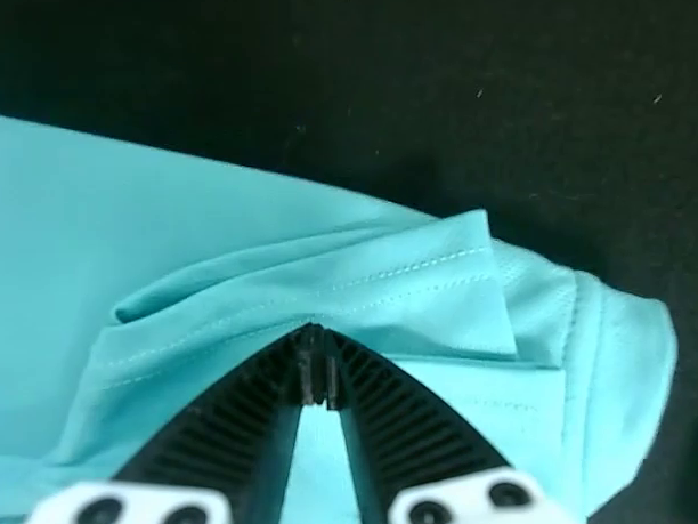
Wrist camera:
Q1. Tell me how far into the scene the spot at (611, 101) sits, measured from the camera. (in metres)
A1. 0.163 m

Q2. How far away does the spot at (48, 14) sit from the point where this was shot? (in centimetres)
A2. 15.4 cm

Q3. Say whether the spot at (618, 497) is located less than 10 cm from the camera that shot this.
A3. no

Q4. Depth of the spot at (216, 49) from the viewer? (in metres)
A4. 0.157 m

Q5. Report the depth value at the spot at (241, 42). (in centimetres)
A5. 15.7 cm

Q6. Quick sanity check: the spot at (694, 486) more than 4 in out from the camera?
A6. yes

